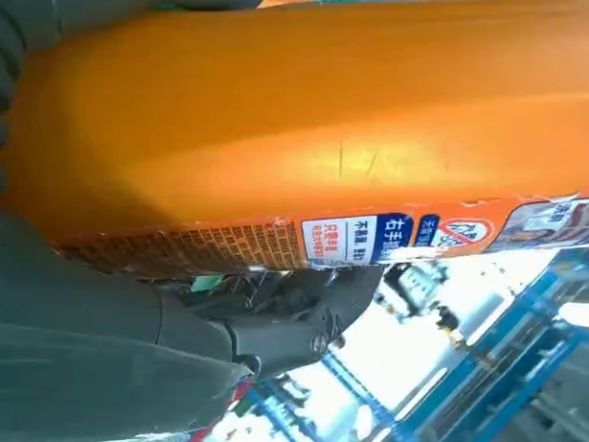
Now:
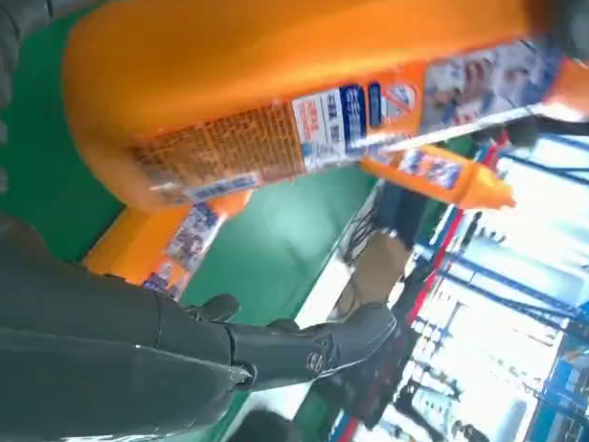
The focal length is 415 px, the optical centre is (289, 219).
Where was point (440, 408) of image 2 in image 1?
[424, 288]
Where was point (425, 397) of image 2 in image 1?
[414, 276]
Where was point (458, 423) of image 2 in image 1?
[436, 302]
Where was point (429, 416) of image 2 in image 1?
[412, 292]
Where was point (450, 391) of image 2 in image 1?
[438, 275]
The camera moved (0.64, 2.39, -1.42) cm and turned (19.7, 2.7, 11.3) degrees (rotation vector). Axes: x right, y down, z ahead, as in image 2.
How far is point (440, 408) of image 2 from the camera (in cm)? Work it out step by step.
In image 1: (424, 288)
Lens distortion: small
Corrected for the turn = (424, 288) rotated by (-19.7, -2.7, -11.3) degrees = (444, 416)
Shift in y = 416 − 408 = 8 px, too small to triangulate
Estimated depth ≈ 275.6 cm
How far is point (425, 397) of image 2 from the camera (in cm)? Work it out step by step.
In image 1: (414, 276)
Lens distortion: small
Corrected for the turn = (414, 276) rotated by (-19.7, -2.7, -11.3) degrees = (429, 404)
Shift in y = 404 − 397 = 7 px, too small to triangulate
Estimated depth ≈ 279.9 cm
